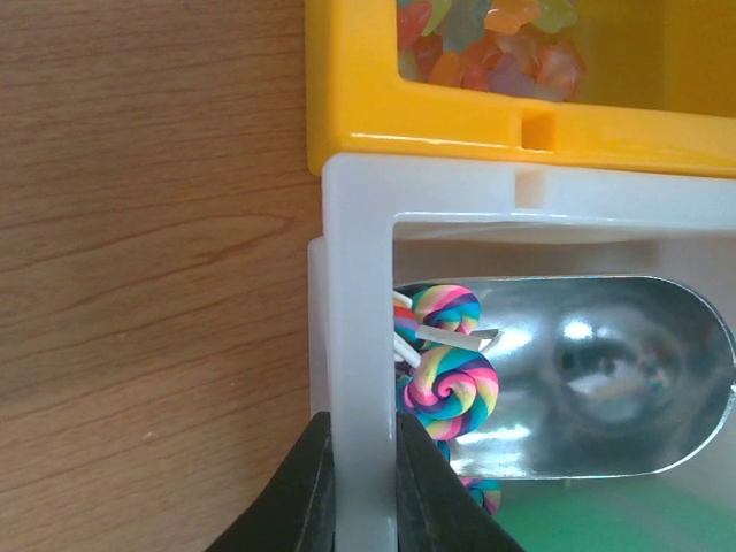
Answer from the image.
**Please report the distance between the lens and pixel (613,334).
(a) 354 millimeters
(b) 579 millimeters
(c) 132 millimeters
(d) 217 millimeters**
c

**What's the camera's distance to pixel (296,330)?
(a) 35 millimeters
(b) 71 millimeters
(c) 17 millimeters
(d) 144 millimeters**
d

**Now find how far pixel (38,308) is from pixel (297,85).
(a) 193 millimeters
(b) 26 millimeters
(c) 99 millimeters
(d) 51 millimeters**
c

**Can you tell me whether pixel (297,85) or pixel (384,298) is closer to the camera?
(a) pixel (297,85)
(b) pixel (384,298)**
b

